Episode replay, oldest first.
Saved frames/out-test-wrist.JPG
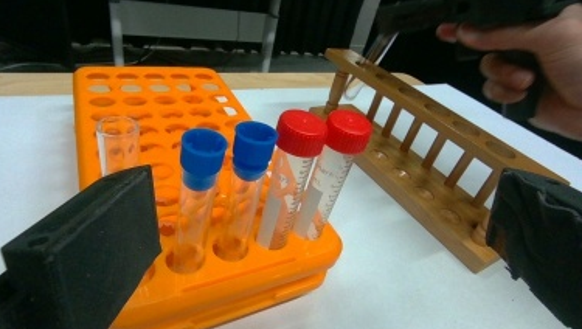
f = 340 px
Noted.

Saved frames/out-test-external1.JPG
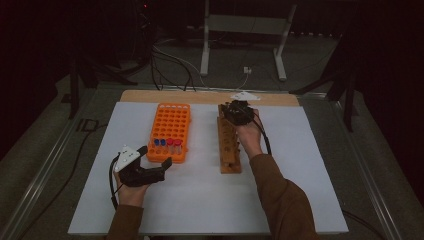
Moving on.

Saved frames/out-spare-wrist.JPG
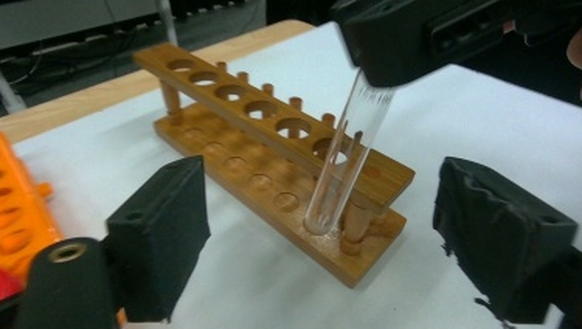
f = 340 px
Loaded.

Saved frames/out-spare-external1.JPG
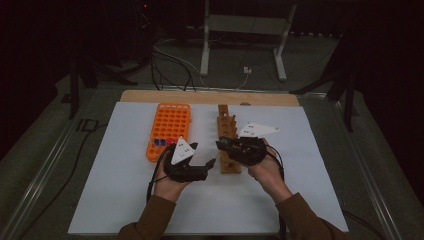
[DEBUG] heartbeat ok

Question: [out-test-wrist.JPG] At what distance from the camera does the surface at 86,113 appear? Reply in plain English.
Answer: About 232 mm.

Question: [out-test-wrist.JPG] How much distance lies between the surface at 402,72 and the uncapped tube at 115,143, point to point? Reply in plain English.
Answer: 1457 mm

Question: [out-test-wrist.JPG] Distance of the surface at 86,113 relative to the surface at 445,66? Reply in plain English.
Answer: My estimate is 1260 mm.

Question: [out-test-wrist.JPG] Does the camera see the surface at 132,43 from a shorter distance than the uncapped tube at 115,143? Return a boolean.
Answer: False

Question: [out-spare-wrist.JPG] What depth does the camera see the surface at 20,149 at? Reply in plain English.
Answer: It's about 315 mm away.

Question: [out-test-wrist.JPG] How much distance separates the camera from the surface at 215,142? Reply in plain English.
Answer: About 123 mm.

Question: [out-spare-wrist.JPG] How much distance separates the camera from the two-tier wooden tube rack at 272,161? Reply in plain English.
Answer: The depth is 289 mm.

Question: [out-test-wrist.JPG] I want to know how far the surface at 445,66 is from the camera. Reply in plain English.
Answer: 1224 mm or so.

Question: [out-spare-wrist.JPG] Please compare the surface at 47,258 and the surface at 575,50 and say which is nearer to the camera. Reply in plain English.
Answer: The nearer one is the surface at 47,258.

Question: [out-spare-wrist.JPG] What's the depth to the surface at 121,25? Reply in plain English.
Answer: 2001 mm from the camera.

